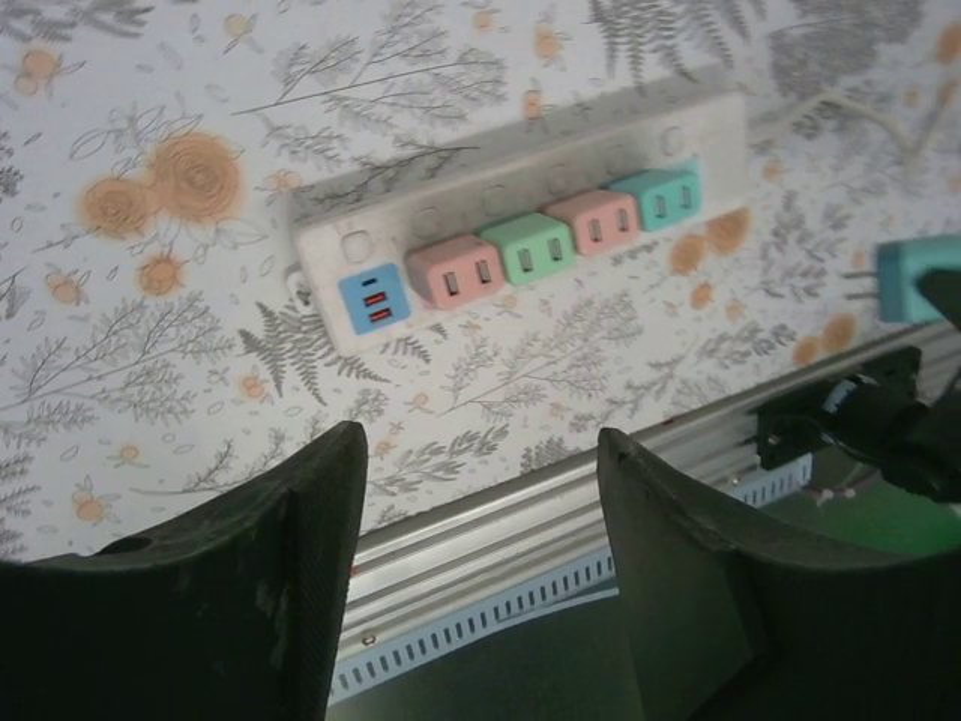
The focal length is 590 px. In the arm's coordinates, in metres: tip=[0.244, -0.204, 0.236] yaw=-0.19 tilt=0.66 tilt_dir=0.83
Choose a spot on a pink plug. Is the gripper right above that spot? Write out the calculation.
Pink plug: at (602, 218)
Going straight down, the gripper lands at: (346, 291)
Gap right in the picture ≈ 0.131 m
Gap up in the picture ≈ 0.038 m
Picture right, in the arm's axes = (cos(yaw), sin(yaw)) = (cos(-0.19), sin(-0.19)) = (0.982, -0.189)
Picture up, in the arm's axes = (-sin(yaw), cos(yaw)) = (0.189, 0.982)
Move = gap right × picture right + gap up × picture up = 0.131 × (0.982, -0.189) + 0.038 × (0.189, 0.982) = (0.136, 0.013) m
New position = tip + move = (0.244, -0.204) + (0.136, 0.013) = (0.380, -0.191) m
Distance to move = √(0.136² + 0.013²) = 0.137 m
Lined up (within 0.02 m)? 0.137 ≥ 0.02, so no
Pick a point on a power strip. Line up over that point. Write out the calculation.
Power strip: at (355, 251)
Going straight down, the gripper lands at: (346, 291)
Gap right in the picture ≈ 0.005 m
Gap up in the picture ≈ 0.021 m
Picture right, in the arm's axes = (cos(yaw), sin(yaw)) = (cos(-0.19), sin(-0.19)) = (0.982, -0.189)
Picture up, in the arm's axes = (-sin(yaw), cos(yaw)) = (0.189, 0.982)
Move = gap right × picture right + gap up × picture up = 0.005 × (0.982, -0.189) + 0.021 × (0.189, 0.982) = (0.009, 0.020) m
New position = tip + move = (0.244, -0.204) + (0.009, 0.020) = (0.253, -0.184) m
Distance to move = √(0.009² + 0.020²) = 0.022 m
Lined up before moving (within 0.02 m)? 0.022 ≥ 0.02, so no
